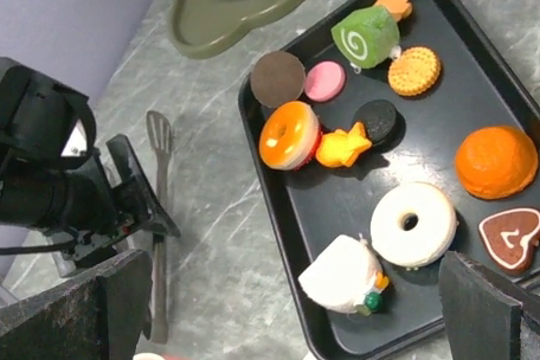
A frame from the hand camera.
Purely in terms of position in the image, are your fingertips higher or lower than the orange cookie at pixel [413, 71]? lower
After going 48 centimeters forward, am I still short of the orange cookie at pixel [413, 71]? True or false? false
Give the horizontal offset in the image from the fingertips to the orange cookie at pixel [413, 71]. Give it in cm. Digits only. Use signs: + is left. -9.6
